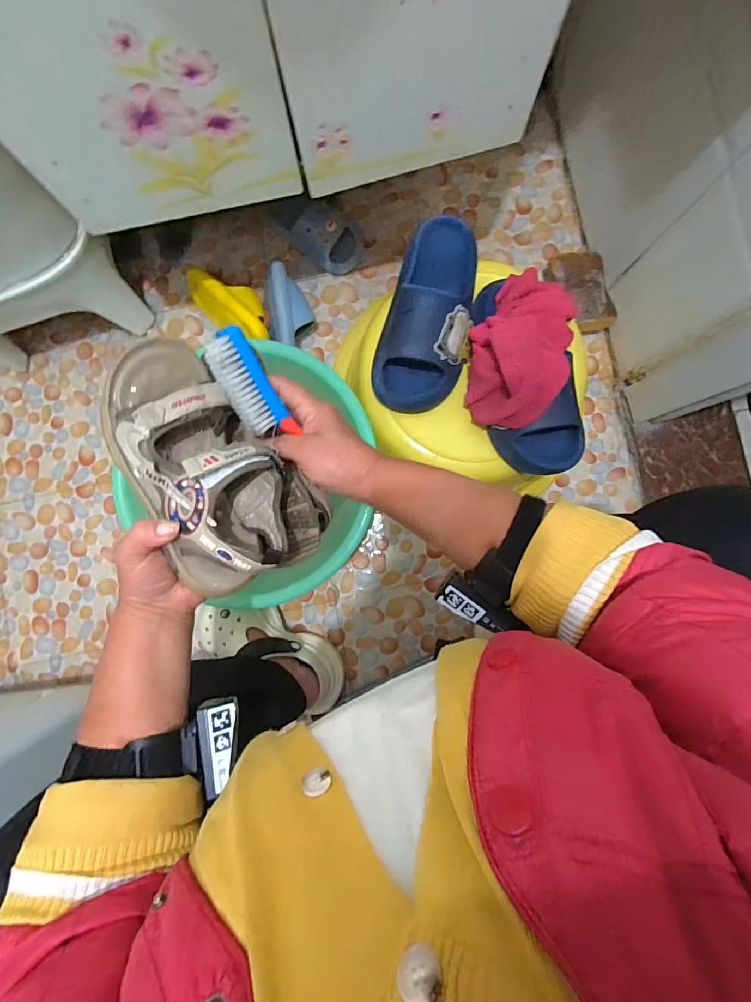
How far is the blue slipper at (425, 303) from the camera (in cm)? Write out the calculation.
Opposite edges: (455, 216), (405, 413)
Actual size parallel to the image plane ≈ 27.2 cm
Size in the image = √((455 − 405)² + (413 − 216)²) = 203 px
Focal length ≈ 410 px
Distance from the camera = focal length × actual size ÷ size in the image = 410 × 27.2 ÷ 203 = 54.9 cm
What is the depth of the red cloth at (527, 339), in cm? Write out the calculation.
Opposite edges: (532, 268), (512, 429)
Actual size parallel to the image plane ≈ 20.8 cm
Size in the image = √((532 − 512)² + (429 − 268)²) = 162 px
Distance from the camera = focal length × actual size ÷ size in the image = 410 × 20.8 ÷ 162 = 52.6 cm
